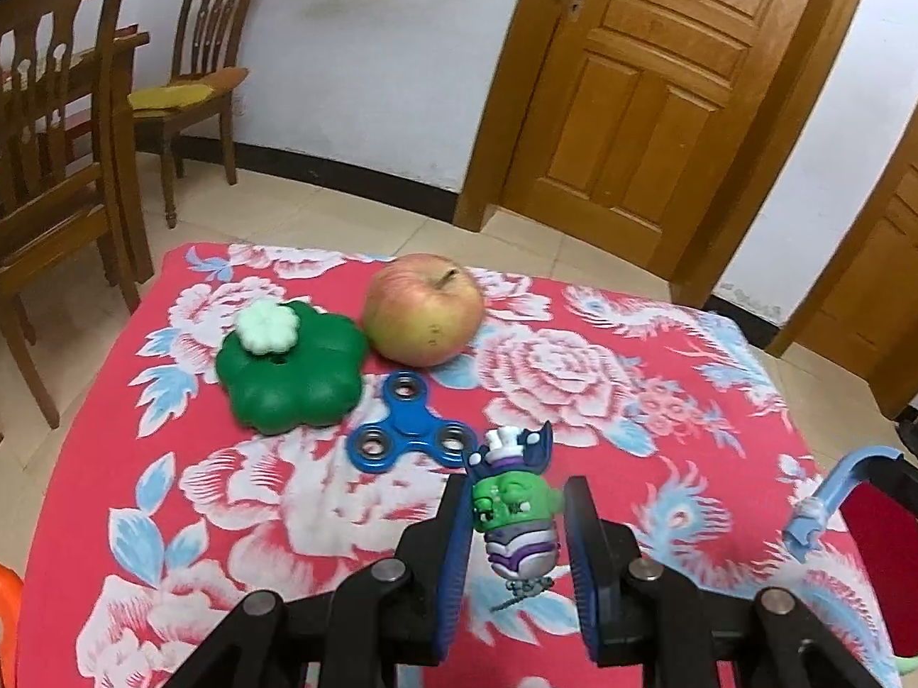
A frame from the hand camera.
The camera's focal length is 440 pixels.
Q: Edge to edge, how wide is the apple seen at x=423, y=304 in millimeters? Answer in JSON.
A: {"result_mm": 67}
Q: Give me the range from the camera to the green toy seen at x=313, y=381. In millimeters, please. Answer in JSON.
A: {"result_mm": 215}
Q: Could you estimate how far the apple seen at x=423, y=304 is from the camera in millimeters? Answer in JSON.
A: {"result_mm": 232}
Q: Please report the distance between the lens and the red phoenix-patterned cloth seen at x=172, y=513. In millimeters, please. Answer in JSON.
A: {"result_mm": 158}
